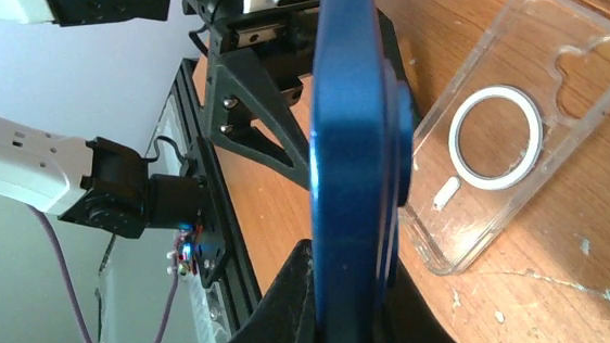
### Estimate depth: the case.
About 8.5 in

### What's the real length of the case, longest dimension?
About 6.2 in

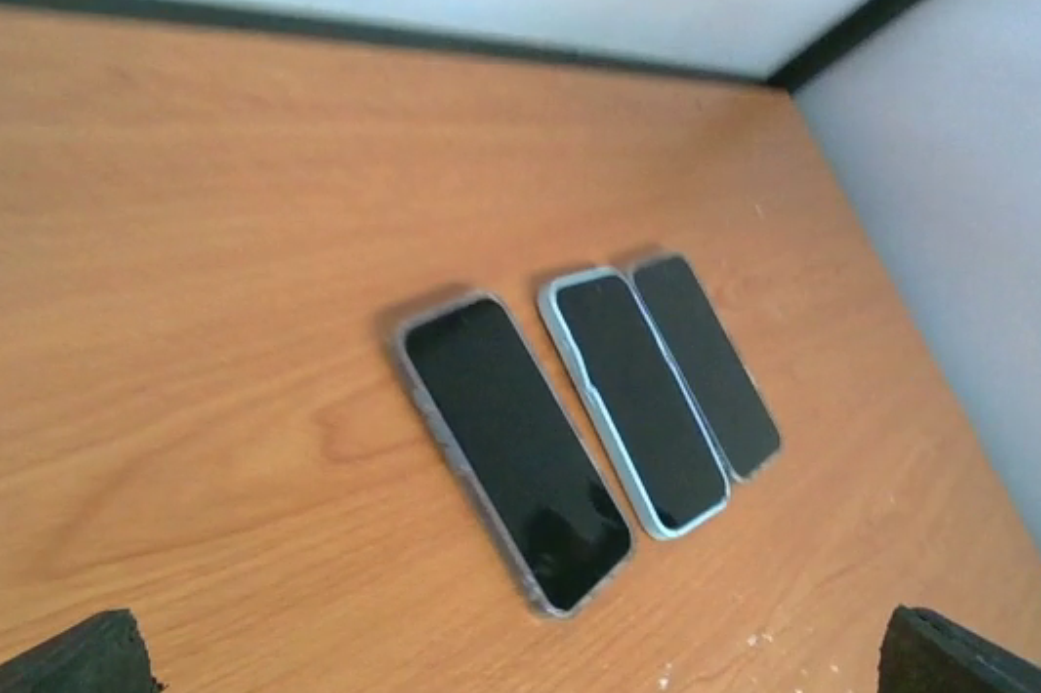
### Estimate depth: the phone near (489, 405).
About 13.9 in

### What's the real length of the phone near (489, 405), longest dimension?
About 5.9 in

